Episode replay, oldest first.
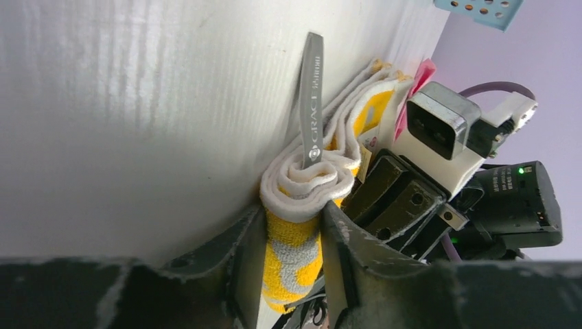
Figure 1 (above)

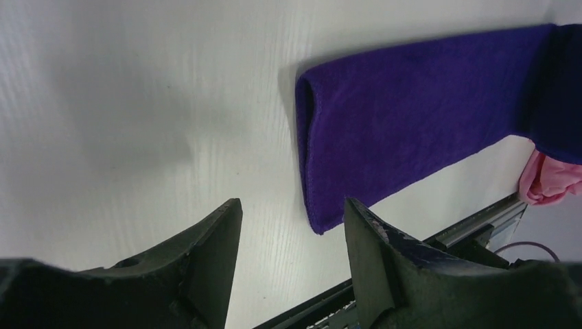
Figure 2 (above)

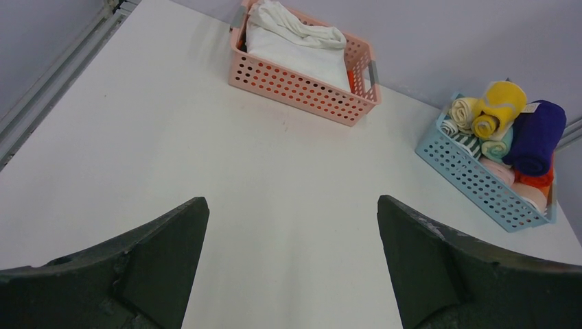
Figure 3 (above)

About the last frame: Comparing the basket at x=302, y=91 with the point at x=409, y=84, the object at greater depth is the point at x=409, y=84.
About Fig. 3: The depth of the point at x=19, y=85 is 416 mm.
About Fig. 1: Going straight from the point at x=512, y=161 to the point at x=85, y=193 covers 735 mm.
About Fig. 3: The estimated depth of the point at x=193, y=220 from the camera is 127 mm.
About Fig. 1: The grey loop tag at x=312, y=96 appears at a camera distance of 131 mm.
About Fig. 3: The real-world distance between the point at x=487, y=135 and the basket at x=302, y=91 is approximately 379 mm.
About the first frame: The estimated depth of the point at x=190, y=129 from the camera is 83 mm.
